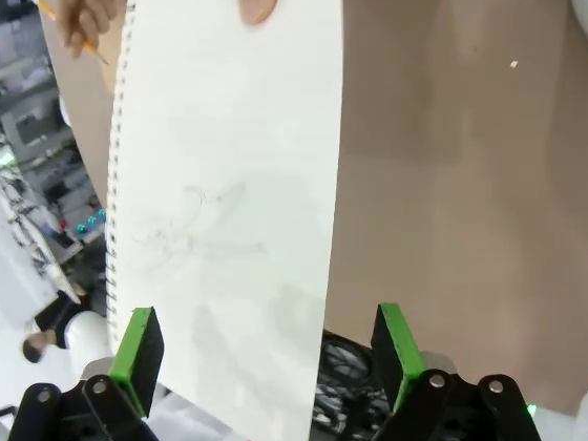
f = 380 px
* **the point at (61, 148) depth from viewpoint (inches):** 75.6
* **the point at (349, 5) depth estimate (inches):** 10.4
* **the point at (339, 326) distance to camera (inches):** 20.0
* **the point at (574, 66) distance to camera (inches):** 7.5
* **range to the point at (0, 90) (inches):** 64.5
